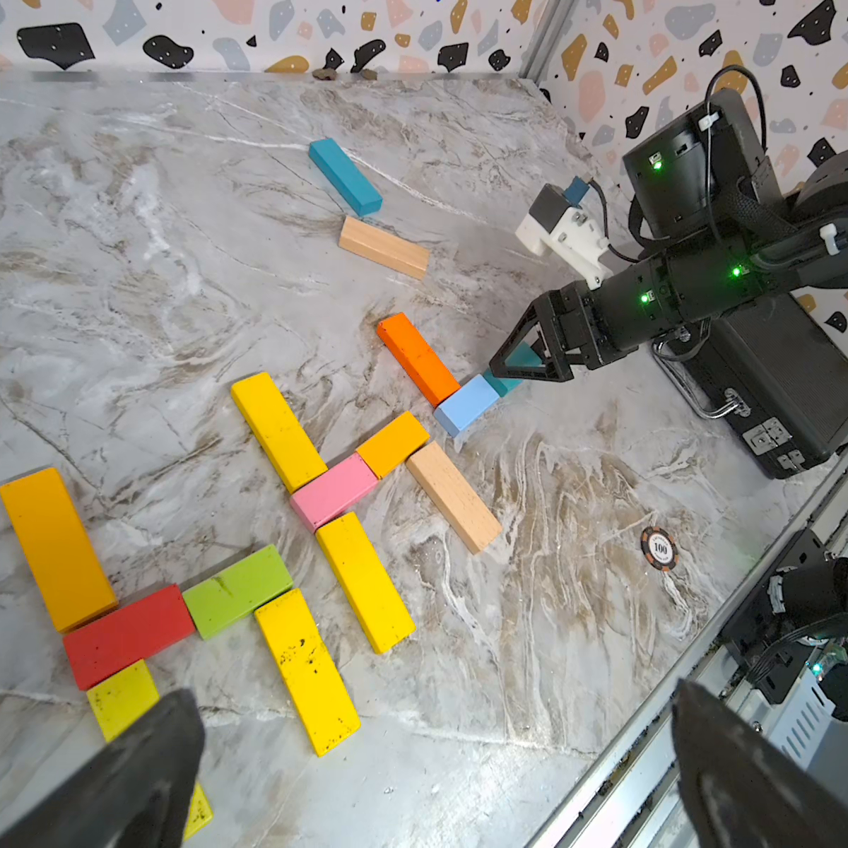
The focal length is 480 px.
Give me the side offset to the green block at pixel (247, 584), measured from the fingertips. 12.0 centimeters left
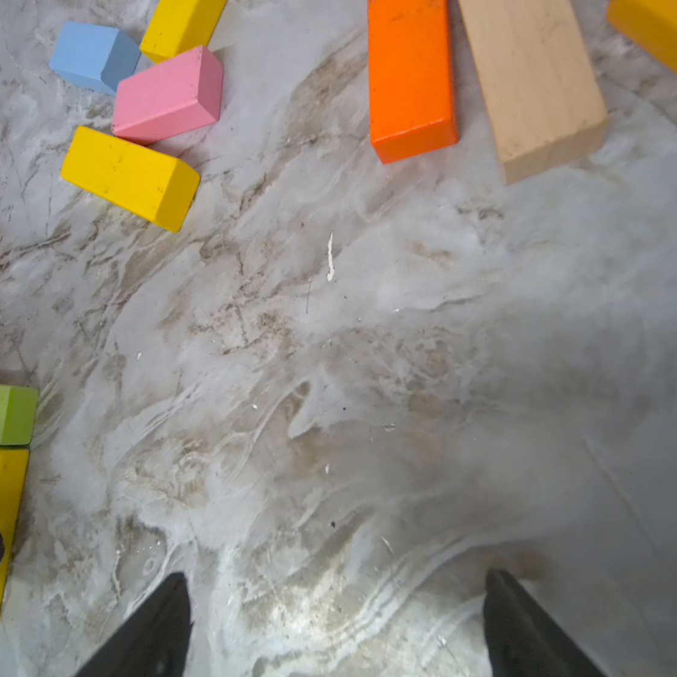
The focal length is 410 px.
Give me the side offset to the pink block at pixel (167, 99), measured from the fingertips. 8.4 centimeters left
